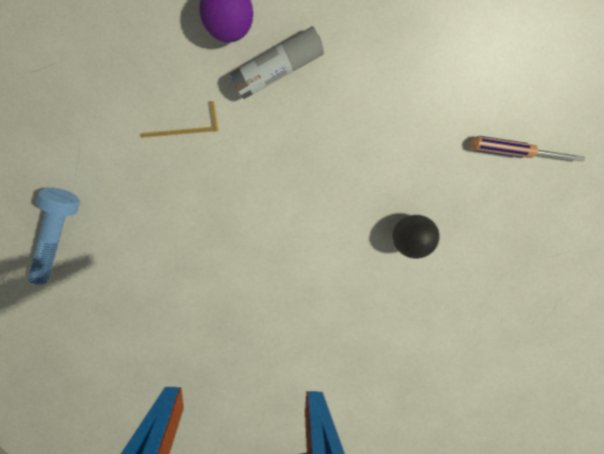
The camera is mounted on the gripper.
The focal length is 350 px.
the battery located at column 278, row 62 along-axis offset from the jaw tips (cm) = 21.2
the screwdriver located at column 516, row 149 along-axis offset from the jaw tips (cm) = 22.6
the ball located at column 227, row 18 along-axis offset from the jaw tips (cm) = 19.7
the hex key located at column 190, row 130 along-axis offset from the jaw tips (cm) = 22.4
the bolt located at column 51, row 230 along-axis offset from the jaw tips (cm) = 19.7
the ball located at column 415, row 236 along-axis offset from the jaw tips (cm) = 19.4
